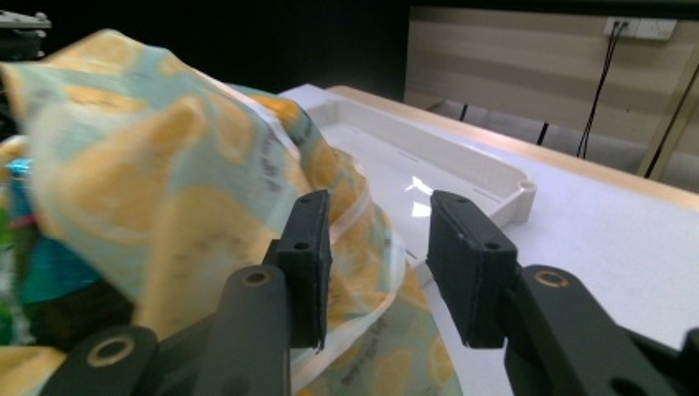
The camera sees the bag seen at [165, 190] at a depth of 10.2 cm.
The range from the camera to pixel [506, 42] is 136.8 cm.
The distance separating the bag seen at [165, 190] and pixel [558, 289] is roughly 9.9 cm.
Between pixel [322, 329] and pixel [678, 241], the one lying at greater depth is pixel [678, 241].
